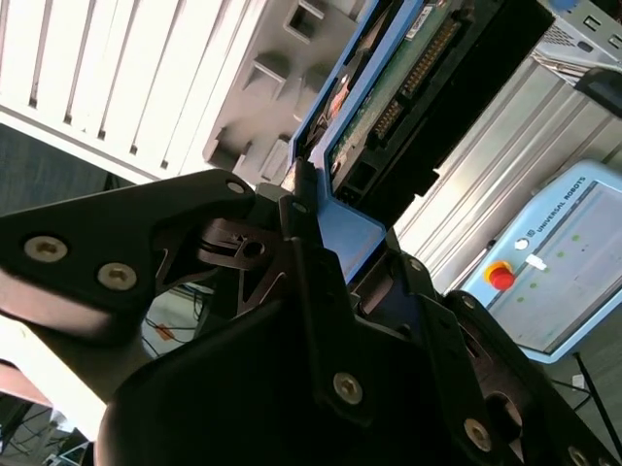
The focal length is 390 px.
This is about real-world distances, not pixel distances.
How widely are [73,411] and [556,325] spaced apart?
66.2 centimetres

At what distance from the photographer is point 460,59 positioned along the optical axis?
11.1 cm

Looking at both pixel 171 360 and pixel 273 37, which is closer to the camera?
pixel 171 360

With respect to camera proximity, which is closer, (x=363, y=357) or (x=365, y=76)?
(x=363, y=357)

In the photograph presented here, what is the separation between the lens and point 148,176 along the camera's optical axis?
1.607ft

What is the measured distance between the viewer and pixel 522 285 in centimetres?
52.8

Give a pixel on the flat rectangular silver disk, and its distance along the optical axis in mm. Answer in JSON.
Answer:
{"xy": [408, 87], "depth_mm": 118}

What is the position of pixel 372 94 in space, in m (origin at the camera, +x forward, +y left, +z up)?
(0.143, -0.023, 0.051)

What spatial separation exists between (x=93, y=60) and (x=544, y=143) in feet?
1.731

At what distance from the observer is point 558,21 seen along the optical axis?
25.3 centimetres

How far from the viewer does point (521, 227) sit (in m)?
0.474

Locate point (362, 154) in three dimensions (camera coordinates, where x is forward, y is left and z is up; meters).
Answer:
(0.127, -0.018, 0.025)

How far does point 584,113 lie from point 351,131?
0.431m

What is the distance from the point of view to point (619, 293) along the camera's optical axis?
21.37 inches

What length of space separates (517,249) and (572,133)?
0.151 m

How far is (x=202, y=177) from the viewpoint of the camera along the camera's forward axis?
4.15 inches

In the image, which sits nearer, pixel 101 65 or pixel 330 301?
pixel 330 301

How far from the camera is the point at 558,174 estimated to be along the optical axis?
0.456m
